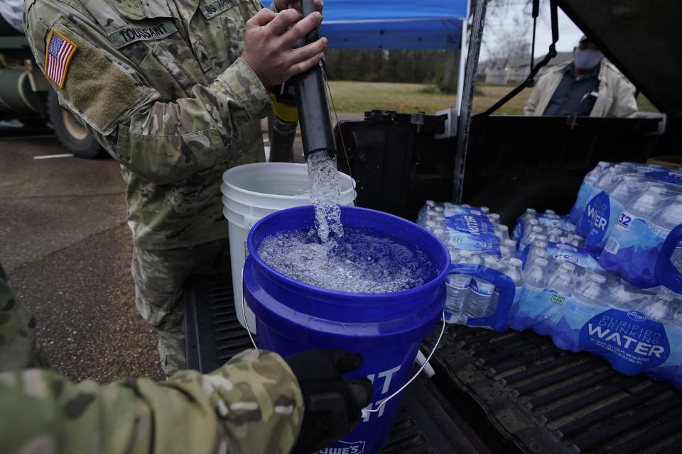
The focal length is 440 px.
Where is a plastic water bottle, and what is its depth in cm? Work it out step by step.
Pixel: (459, 283)
Opposite edges: (452, 320), (469, 250)
Apparent size = √((469 − 452)² + (320 − 250)²) = 72 px
Physical size ≈ 17.1 cm
Distance from the camera = focal length × physical size / apparent size = 440 × 17.1 / 72 = 104.5 cm
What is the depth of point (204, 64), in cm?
88.5
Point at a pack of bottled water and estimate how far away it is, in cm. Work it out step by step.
Pixel: (475, 264)
Opposite edges: (454, 204), (501, 330)
Apparent size = √((501 − 454)² + (330 − 204)²) = 134 px
Physical size ≈ 32.3 cm
Distance from the camera = focal length × physical size / apparent size = 440 × 32.3 / 134 = 106.1 cm
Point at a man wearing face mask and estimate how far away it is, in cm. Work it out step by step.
Pixel: (583, 88)
Opposite edges: (531, 93), (633, 85)
Apparent size = √((633 − 531)² + (93 − 85)²) = 102 px
Physical size ≈ 52.1 cm
Distance from the camera = focal length × physical size / apparent size = 440 × 52.1 / 102 = 224.7 cm
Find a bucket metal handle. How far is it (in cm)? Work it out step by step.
Pixel: (387, 399)
Opposite edges: (244, 322), (420, 373)
Apparent size = √((420 − 244)² + (373 − 322)²) = 183 px
Physical size ≈ 26.0 cm
Distance from the camera = focal length × physical size / apparent size = 440 × 26.0 / 183 = 62.5 cm
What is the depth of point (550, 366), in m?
0.91
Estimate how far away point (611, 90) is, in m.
2.18
